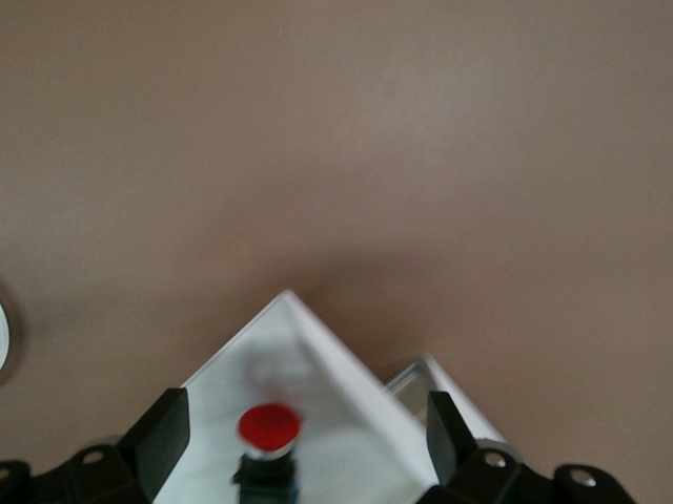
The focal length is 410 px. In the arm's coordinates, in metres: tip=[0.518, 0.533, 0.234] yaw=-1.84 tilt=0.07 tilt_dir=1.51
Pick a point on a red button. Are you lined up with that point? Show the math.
Red button: at (268, 428)
Spot straight below the gripper: (342, 282)
Offset right in the picture ≈ -0.039 m
Offset up in the picture ≈ -0.059 m
Picture right, in the arm's axes = (cos(yaw), sin(yaw)) = (cos(-1.84), sin(-1.84)) = (-0.266, -0.964)
Picture up, in the arm's axes = (-sin(yaw), cos(yaw)) = (0.964, -0.266)
Move = offset right × picture right + offset up × picture up = -0.039 × (-0.266, -0.964) + (-0.059) × (0.964, -0.266) = (-0.047, 0.053) m
New position = tip + move = (0.518, 0.533) + (-0.047, 0.053) = (0.471, 0.586) m
Distance to move = √((-0.047)² + 0.053²) = 0.071 m
Lined up (within 0.02 m)? 0.071 ≥ 0.02, so no
